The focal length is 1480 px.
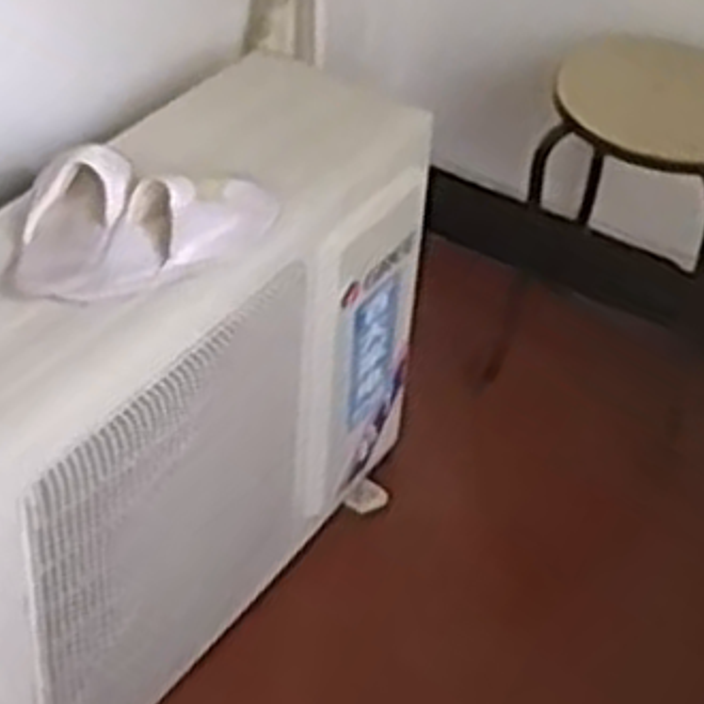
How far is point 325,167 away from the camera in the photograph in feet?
5.346

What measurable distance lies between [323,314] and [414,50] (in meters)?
0.676

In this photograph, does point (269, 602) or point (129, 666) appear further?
point (269, 602)

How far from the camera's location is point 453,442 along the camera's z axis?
2.099m

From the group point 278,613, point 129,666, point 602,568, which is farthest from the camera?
point 602,568

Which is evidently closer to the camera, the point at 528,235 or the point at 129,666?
the point at 129,666

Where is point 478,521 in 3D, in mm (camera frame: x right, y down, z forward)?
(173, 230, 2062)

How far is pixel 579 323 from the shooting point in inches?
85.06

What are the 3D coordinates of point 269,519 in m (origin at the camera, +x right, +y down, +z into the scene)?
(-0.097, 0.195, 1.762)

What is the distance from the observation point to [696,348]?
214.4 centimetres

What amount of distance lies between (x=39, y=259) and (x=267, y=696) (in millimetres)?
638

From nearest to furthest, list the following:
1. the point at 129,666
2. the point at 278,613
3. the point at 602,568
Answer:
the point at 129,666 < the point at 278,613 < the point at 602,568

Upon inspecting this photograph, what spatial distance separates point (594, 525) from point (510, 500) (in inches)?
4.64

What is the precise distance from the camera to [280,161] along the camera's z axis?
1.639m

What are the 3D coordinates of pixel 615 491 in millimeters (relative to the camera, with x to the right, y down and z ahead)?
(364, 191, 2083)

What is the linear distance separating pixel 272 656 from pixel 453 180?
72.9cm

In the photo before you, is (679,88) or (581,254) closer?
(679,88)

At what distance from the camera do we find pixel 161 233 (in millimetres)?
1431

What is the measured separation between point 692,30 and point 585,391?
0.536 m

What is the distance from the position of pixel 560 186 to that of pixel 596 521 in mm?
488

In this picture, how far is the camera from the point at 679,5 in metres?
2.073

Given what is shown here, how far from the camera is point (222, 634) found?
5.853ft

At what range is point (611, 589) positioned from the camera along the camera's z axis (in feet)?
6.686
